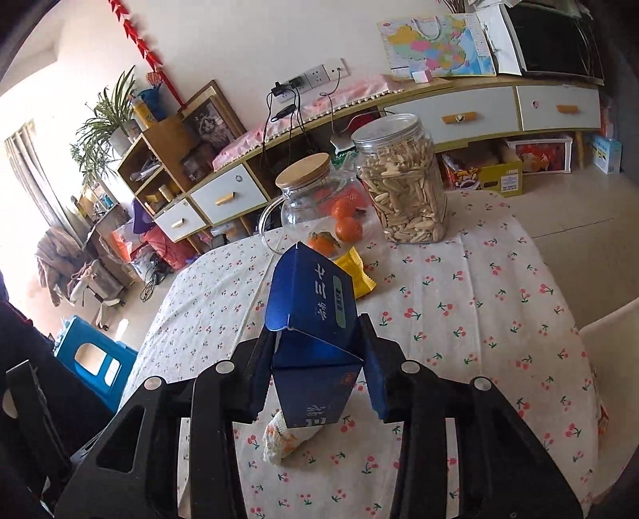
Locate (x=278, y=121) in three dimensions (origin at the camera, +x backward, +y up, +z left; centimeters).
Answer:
(-81.1, 52.4, 15.6)

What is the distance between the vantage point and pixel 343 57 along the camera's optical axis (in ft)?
2.454

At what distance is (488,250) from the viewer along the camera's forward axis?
0.796 feet

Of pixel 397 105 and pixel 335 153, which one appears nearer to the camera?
pixel 397 105

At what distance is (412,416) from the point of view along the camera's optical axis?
54 millimetres

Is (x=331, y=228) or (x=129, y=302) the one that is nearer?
(x=331, y=228)

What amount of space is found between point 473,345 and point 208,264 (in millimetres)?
548

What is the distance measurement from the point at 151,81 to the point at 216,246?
105.6 centimetres

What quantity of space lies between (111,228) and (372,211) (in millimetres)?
2281

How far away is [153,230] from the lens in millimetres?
1334

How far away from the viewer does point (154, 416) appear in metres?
0.048

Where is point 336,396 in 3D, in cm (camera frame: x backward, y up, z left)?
(-10.9, -6.7, -0.8)

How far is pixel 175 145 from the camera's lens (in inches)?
38.89

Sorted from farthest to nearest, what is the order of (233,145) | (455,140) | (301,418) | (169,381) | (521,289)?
(233,145) > (455,140) > (169,381) > (521,289) > (301,418)

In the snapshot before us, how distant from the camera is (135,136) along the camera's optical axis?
0.885 meters

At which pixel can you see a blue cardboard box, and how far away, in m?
(309, 303), 0.102 m

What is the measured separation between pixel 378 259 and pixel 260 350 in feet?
0.841

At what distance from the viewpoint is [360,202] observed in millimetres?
337

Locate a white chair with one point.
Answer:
(611, 359)
